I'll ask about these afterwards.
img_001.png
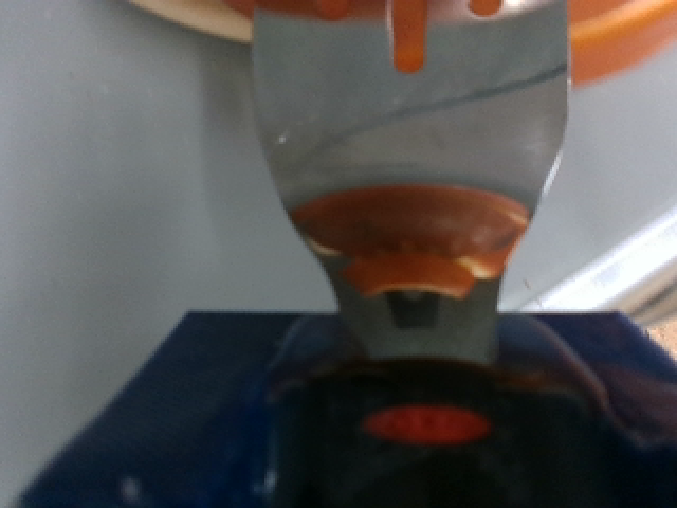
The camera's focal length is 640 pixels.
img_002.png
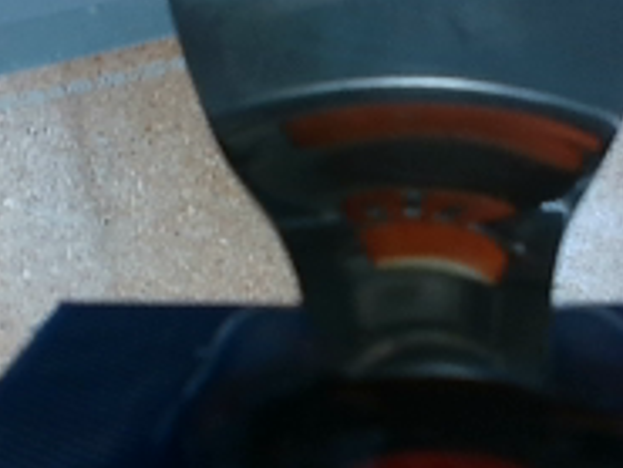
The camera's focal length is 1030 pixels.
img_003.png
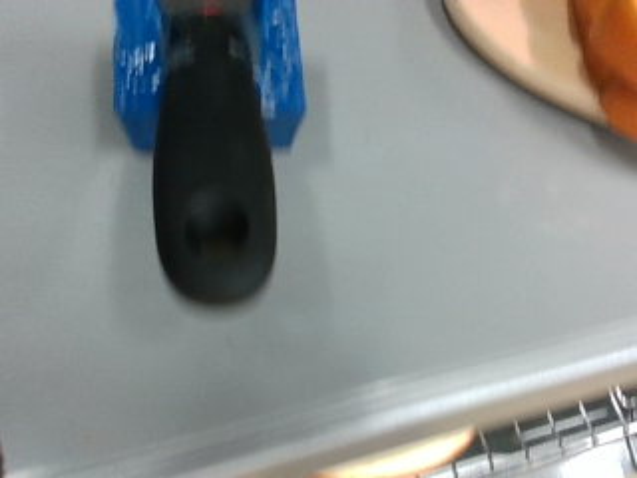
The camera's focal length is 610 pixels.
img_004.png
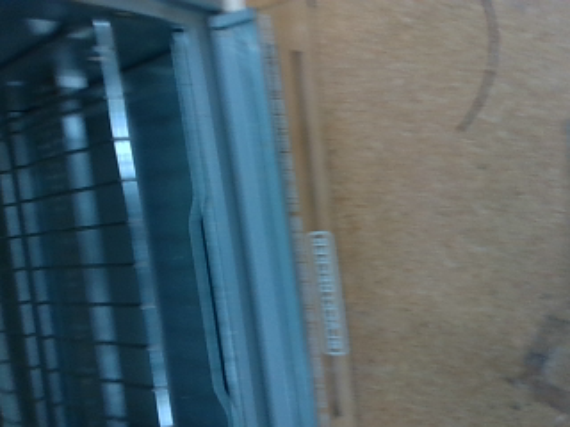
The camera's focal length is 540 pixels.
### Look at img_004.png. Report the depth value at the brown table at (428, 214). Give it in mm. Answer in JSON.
{"answer_mm": 296}

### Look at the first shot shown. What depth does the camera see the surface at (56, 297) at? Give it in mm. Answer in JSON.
{"answer_mm": 143}

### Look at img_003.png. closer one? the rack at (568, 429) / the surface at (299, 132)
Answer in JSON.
{"answer": "surface at (299, 132)"}

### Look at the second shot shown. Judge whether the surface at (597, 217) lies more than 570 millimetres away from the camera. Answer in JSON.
{"answer": false}

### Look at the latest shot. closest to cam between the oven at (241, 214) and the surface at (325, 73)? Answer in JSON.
{"answer": "oven at (241, 214)"}

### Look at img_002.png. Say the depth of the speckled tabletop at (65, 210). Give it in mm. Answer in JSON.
{"answer_mm": 264}

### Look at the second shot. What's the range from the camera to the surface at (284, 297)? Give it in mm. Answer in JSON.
{"answer_mm": 269}

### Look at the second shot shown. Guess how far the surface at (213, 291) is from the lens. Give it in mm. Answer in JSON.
{"answer_mm": 268}

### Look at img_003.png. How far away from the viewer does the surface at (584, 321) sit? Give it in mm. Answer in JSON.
{"answer_mm": 192}

